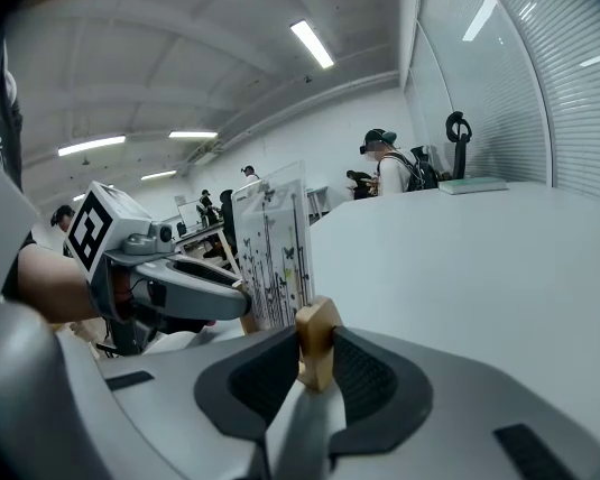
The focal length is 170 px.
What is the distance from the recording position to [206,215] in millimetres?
5001

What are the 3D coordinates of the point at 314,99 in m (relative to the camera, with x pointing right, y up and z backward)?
(0.261, 3.278, -3.296)

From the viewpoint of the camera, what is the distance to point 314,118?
3.848 metres

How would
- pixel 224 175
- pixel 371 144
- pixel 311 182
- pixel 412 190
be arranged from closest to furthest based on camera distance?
pixel 412 190
pixel 371 144
pixel 311 182
pixel 224 175

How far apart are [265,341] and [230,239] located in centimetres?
248.1

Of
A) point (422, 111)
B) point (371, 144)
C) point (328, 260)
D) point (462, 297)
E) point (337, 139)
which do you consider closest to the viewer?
point (462, 297)

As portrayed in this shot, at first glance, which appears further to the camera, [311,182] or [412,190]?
[311,182]

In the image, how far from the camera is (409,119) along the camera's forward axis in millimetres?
2877

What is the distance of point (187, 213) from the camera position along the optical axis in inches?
227.04

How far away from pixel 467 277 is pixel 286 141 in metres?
5.128

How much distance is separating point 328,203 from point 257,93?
3.522m

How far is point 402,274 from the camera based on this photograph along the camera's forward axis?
211mm

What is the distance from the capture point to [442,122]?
1.347 m

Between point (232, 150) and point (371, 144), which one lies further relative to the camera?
point (232, 150)

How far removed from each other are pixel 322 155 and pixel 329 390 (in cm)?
467.5

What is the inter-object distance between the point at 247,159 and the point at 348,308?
5.916m

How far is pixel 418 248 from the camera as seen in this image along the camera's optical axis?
0.253m

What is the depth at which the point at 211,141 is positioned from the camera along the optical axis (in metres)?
4.769

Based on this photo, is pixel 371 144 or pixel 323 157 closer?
pixel 371 144

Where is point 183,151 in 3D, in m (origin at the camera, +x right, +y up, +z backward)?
(-4.017, 2.990, -4.911)

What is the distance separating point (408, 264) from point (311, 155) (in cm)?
463.6

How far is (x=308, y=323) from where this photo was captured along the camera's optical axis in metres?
0.098

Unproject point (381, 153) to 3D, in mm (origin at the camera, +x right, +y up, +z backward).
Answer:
(585, 646, -1077)
